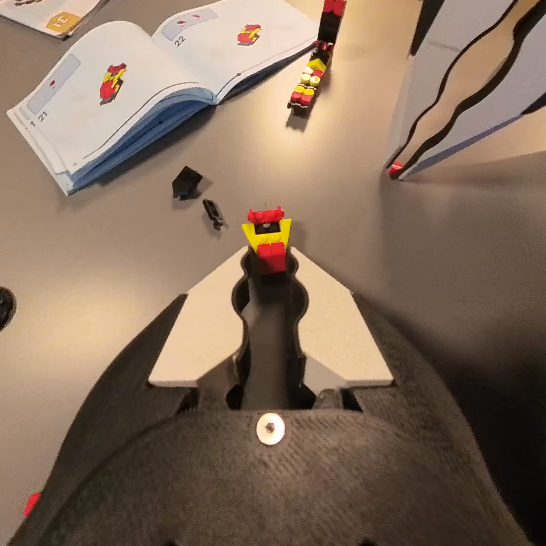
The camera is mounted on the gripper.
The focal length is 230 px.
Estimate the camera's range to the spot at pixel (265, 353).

13.7 cm

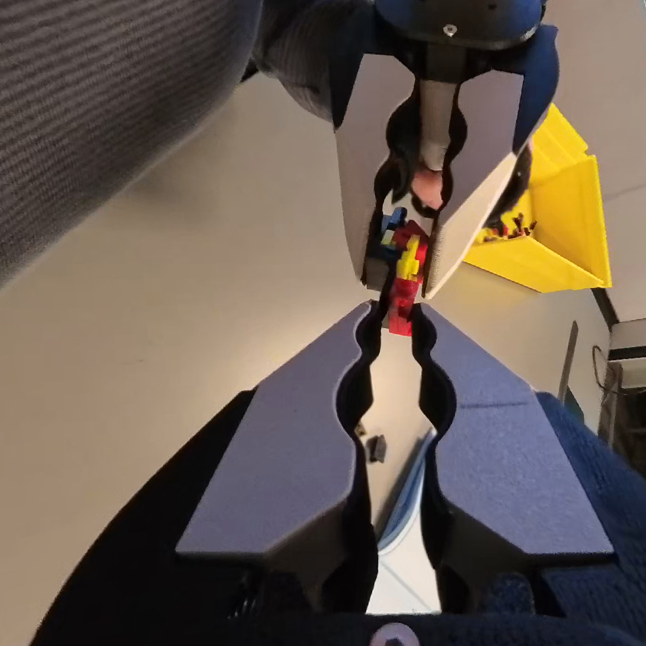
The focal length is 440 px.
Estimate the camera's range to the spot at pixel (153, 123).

21.1 cm

